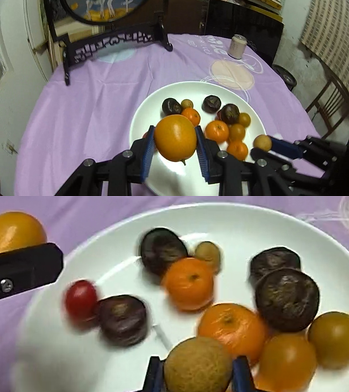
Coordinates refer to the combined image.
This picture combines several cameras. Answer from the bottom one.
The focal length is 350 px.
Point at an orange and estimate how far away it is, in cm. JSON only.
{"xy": [10, 234], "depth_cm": 13.8}
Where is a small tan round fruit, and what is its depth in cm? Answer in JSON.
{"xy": [198, 373], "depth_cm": 11.1}
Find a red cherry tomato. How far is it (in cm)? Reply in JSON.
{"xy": [82, 298], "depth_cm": 24.5}
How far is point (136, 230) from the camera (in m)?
0.300
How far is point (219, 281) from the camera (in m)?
0.280
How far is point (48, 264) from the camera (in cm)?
14.3
